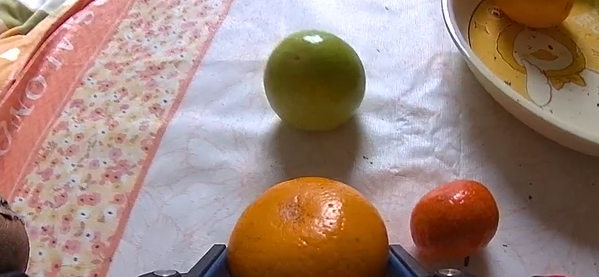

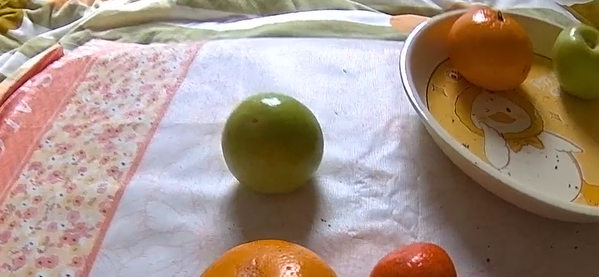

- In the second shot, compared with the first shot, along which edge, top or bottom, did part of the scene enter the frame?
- Top.
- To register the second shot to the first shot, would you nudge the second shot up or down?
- Up.
